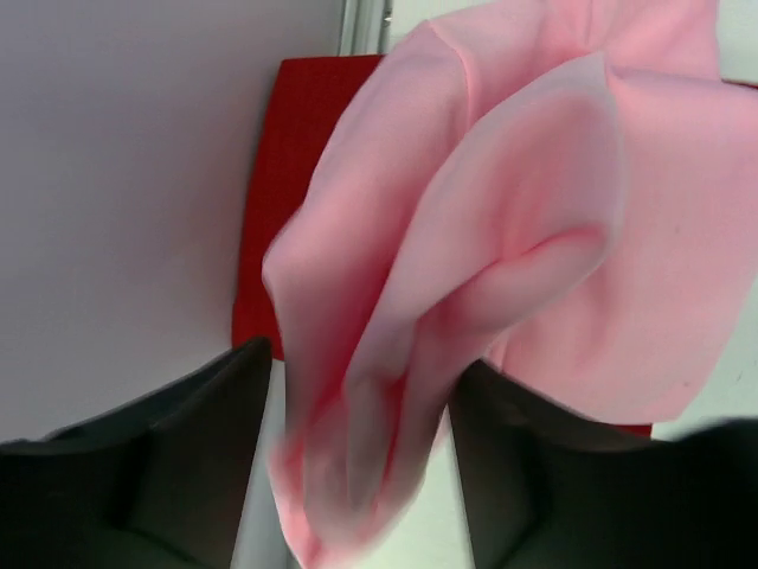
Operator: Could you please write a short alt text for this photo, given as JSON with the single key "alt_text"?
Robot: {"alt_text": "Wrist-camera view of pink fabric between two dark gripper fingers, with a red item and a pale surface behind it."}
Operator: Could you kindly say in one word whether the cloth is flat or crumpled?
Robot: Crumpled
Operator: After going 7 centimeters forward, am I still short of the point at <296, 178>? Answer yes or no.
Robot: Yes.
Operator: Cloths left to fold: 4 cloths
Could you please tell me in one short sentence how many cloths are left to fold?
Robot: There are 4 cloths left to fold.
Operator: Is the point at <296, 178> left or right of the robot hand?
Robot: left
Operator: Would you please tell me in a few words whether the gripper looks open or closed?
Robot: Partly open, around the fabric
